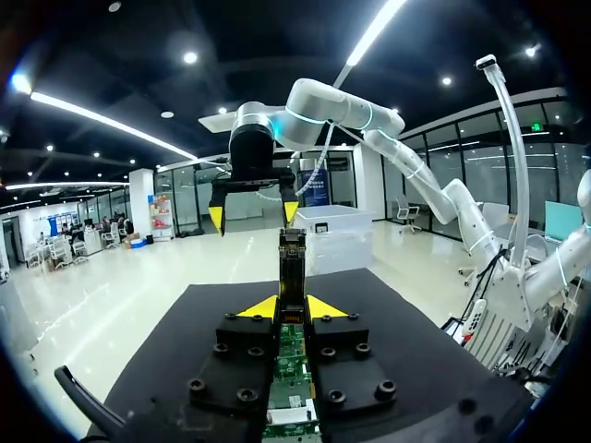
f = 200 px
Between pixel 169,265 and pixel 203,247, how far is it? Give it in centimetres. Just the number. 115.2
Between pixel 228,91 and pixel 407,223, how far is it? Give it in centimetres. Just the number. 519.6
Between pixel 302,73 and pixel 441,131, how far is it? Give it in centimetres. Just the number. 334.7
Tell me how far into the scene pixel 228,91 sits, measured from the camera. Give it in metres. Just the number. 2.383
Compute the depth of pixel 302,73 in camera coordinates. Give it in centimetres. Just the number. 213.3
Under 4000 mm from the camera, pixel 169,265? yes
